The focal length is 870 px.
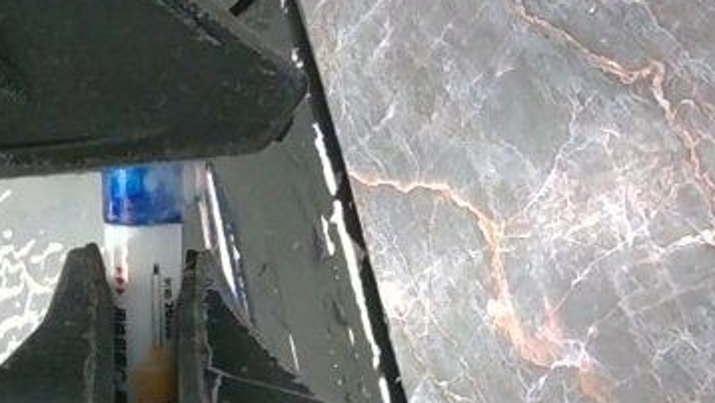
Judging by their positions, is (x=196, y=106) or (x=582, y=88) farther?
(x=582, y=88)

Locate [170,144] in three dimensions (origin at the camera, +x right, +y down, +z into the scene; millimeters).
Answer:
(-25, -8, 113)

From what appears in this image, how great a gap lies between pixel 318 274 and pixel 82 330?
0.236m

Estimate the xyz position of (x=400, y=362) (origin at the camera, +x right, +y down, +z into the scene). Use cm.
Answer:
(1.3, 5.5, 30.7)

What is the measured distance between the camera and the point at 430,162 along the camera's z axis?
0.305 m

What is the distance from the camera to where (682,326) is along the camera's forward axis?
0.251 metres

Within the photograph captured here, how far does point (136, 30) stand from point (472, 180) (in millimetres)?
196

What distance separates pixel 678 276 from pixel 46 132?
19.2 centimetres

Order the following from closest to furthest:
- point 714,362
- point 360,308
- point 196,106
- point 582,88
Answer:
point 196,106 < point 714,362 < point 582,88 < point 360,308

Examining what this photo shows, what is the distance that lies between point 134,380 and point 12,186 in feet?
1.476

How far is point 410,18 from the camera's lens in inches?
12.42

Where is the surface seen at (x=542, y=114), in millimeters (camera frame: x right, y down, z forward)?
(54, -27, 280)

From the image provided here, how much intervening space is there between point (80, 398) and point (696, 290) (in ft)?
0.665

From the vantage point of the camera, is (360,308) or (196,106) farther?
(360,308)

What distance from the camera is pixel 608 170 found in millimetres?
266

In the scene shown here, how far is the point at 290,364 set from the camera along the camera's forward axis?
0.340 metres

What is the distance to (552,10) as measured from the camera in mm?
281

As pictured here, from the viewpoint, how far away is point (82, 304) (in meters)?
0.108

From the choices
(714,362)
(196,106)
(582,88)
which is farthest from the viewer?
(582,88)

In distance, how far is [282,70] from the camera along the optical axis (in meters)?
0.118

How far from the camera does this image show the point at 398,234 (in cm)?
31.2

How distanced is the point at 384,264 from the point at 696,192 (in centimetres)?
10.4
